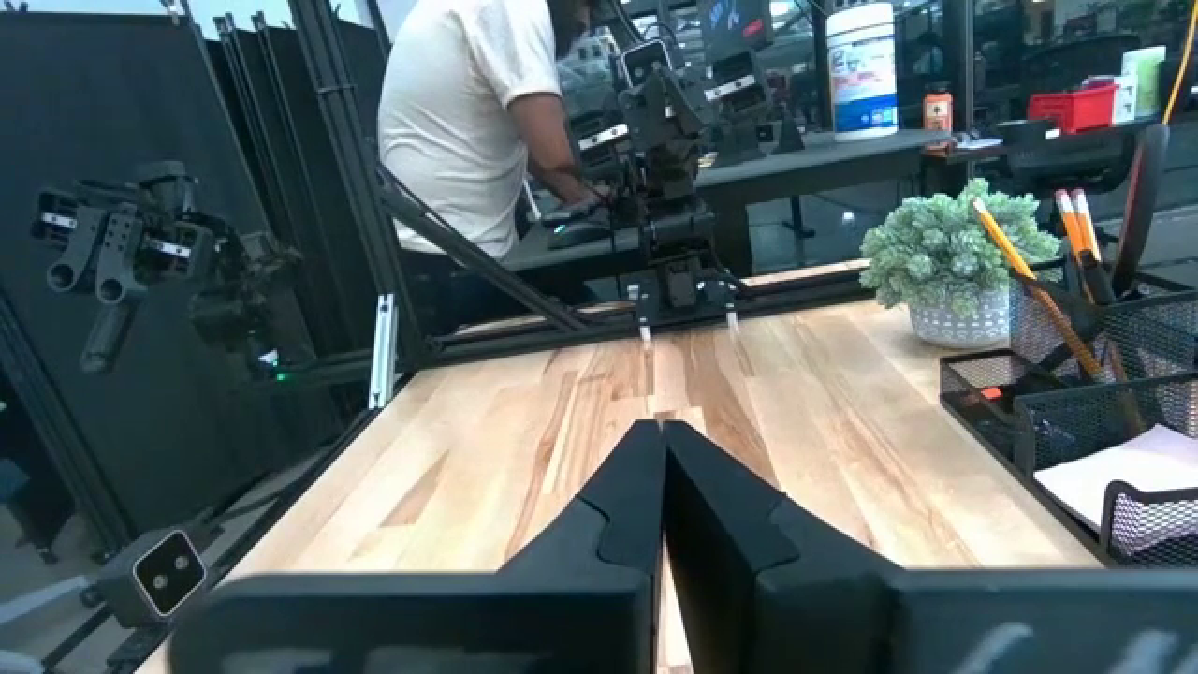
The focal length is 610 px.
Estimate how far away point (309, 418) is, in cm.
244.6
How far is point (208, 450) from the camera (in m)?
2.13
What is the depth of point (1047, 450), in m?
0.36
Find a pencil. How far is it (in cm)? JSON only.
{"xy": [1000, 240], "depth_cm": 46.0}
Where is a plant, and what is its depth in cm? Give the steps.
Pixel: (938, 263)
Edge pixels: (916, 198), (985, 290)
Apparent size = √((985 - 916)² + (290 - 198)²) = 115 px
Real size ≈ 9.9 cm
Depth = focal length × real size / apparent size = 610 × 9.9 / 115 = 52.5 cm
